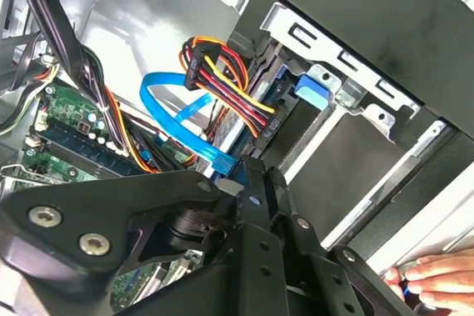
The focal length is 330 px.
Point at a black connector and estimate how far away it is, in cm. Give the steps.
Location: (209, 49)
Opposite edges: (190, 90), (210, 43)
Size in pixels = √((210 - 190)² + (90 - 43)²) = 51 px
Physical size ≈ 2.5 cm
Distance = focal length × physical size / size in pixels = 330 × 2.5 / 51 = 16.2 cm
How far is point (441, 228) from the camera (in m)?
0.40
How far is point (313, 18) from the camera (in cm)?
13.1
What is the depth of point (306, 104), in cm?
16.9
